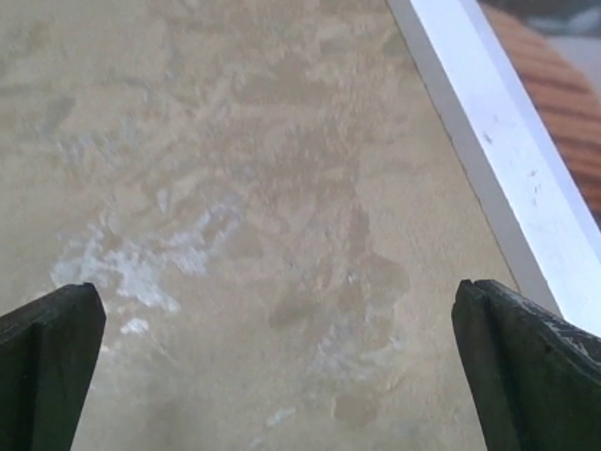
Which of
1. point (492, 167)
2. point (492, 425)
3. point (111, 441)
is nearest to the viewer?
point (492, 425)

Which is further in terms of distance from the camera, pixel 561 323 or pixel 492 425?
pixel 492 425

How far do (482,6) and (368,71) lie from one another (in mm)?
56

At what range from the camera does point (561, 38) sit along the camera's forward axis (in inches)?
9.79

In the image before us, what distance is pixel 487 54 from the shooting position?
242 mm

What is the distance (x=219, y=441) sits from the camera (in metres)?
0.187

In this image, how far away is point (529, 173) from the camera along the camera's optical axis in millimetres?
213

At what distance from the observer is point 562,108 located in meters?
0.233

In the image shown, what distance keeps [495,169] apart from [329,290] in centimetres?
7.2

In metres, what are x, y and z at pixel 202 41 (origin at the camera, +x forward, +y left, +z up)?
(0.256, 0.041, 0.077)

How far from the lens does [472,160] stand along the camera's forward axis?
224 millimetres

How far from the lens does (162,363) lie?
0.645 feet

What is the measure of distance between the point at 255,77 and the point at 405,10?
6.8cm

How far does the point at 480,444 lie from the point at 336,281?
0.067 m

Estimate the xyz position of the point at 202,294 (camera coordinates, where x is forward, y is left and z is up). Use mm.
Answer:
(207, 32, -23)

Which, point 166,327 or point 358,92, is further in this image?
point 358,92

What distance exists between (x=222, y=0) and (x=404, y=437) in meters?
0.191

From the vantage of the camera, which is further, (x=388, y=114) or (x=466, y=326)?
(x=388, y=114)

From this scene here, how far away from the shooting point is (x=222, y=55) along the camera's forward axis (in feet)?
0.827

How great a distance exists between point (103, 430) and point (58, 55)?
149 mm

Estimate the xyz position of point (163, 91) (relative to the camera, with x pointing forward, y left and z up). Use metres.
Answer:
(0.243, 0.054, 0.053)

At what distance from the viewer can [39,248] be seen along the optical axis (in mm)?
213

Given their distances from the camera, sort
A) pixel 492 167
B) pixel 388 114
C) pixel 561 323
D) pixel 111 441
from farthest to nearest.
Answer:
pixel 388 114, pixel 492 167, pixel 111 441, pixel 561 323
